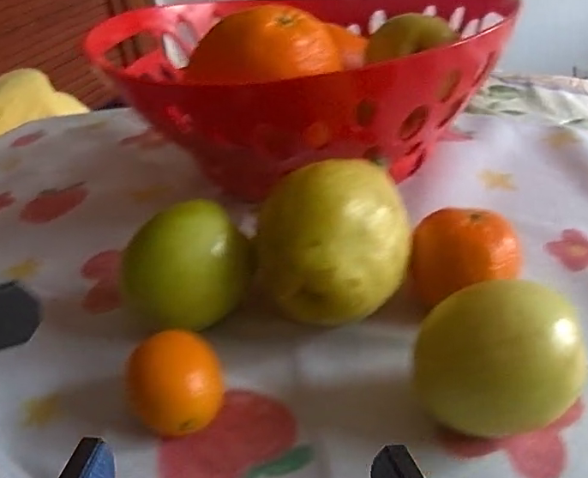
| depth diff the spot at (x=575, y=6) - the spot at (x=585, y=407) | 149.2cm |
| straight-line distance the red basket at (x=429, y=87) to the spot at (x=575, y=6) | 194.8cm |
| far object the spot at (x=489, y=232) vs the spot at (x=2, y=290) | the spot at (x=489, y=232) |
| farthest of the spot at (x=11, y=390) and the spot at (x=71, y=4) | the spot at (x=71, y=4) |
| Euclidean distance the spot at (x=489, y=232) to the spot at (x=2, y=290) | 16.4cm |
